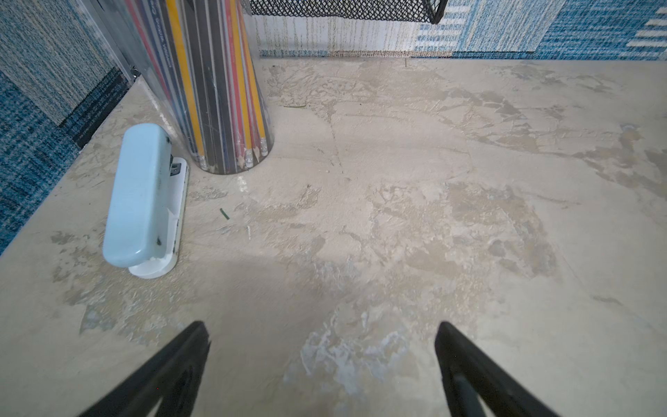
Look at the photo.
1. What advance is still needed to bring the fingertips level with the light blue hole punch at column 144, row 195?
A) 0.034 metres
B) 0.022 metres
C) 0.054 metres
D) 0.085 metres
D)
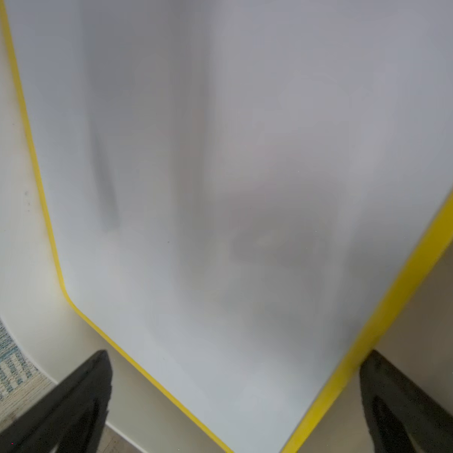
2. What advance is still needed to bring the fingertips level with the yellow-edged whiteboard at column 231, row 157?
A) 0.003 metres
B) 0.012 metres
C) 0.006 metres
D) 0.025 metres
D)
